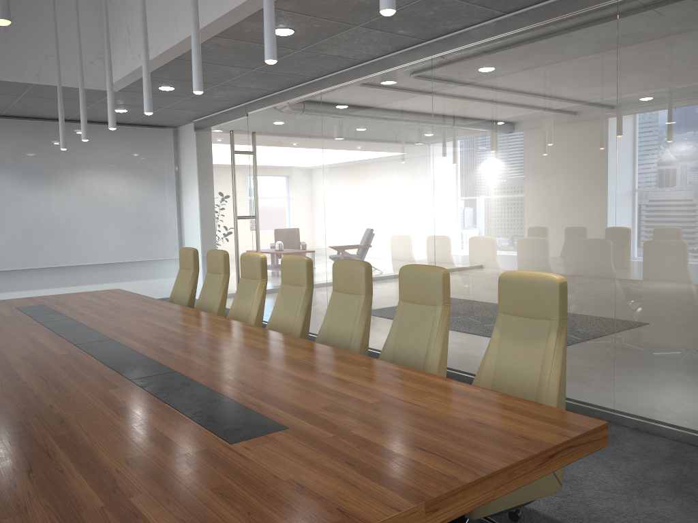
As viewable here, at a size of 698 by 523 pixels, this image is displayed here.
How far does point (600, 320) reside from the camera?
495 centimetres

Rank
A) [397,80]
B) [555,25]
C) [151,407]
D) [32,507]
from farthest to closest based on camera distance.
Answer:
1. [397,80]
2. [555,25]
3. [151,407]
4. [32,507]

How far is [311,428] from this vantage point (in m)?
2.48

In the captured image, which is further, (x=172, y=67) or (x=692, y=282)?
(x=172, y=67)

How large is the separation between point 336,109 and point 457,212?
7.86ft

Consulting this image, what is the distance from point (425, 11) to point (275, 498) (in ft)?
15.0

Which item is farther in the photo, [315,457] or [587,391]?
[587,391]

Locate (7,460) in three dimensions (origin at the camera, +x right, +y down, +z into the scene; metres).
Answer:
(-1.26, 0.74, 2.23)

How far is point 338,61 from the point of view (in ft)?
22.8

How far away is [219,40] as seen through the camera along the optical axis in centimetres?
598

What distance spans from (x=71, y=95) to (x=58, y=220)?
2.78 m

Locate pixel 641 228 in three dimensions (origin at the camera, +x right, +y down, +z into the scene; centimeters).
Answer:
(224, -25, 463)

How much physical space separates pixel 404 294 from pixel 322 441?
1970 millimetres

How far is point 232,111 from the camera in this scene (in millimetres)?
9755

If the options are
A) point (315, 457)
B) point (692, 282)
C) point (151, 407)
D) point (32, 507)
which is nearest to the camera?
point (32, 507)

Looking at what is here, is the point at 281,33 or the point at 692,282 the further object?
the point at 281,33

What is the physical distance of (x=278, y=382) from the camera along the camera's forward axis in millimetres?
3170

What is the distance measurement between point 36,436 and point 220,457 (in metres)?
0.85

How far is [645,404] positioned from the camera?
470 centimetres

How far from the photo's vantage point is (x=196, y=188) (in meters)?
11.2

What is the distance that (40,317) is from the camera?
5.49m

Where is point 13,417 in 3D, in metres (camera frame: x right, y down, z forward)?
(-1.51, 0.70, 2.72)

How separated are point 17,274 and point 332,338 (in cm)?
779
